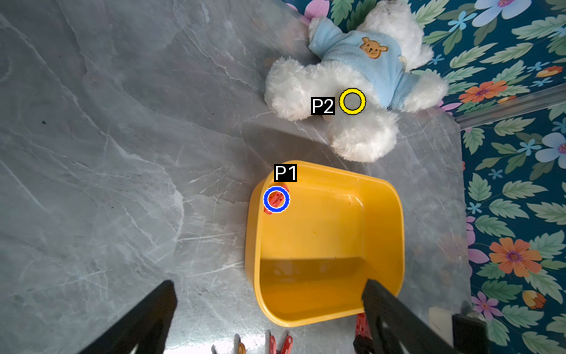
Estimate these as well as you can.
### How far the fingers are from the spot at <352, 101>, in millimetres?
about 225 mm

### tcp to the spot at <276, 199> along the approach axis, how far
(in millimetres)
about 162 mm

